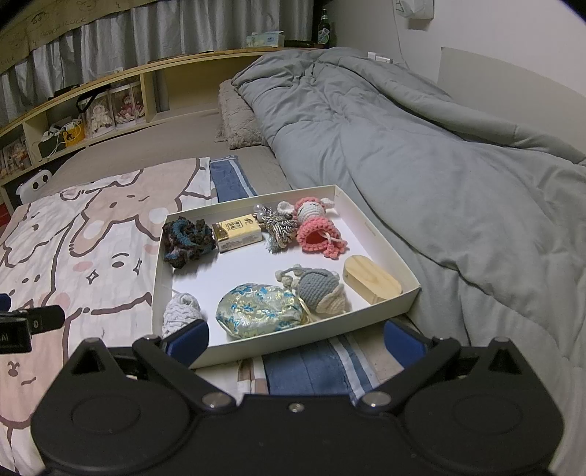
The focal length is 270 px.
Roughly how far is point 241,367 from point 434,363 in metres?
0.255

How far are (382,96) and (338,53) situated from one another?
31.8 cm

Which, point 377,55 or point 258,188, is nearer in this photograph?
point 258,188

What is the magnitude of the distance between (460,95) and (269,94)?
2.055 feet

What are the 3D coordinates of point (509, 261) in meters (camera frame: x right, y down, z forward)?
(0.233, 0.010, 0.237)

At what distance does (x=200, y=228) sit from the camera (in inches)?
15.46

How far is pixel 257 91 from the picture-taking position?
2.508 feet

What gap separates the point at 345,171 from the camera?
0.500 m

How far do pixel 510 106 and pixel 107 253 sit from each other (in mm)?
1049

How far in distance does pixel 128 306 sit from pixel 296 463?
39.6 cm

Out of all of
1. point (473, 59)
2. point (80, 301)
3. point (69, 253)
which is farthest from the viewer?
point (473, 59)

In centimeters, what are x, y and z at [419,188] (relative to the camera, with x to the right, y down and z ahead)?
(17.5, -9.5, 36.5)

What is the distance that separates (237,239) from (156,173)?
0.416m

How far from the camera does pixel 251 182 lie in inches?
25.70

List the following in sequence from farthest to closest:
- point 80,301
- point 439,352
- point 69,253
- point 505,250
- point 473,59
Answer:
1. point 473,59
2. point 69,253
3. point 80,301
4. point 505,250
5. point 439,352

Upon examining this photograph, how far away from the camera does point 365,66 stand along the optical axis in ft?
2.341

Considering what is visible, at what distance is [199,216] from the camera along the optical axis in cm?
44.7

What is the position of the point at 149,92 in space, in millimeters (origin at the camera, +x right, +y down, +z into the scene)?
(-728, -777, 995)

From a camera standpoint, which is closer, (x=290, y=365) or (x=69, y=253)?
(x=290, y=365)

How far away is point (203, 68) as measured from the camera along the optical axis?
112.8 centimetres

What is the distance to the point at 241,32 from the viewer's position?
1.092 meters

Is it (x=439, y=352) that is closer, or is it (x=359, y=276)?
(x=439, y=352)

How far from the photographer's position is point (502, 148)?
0.437 metres
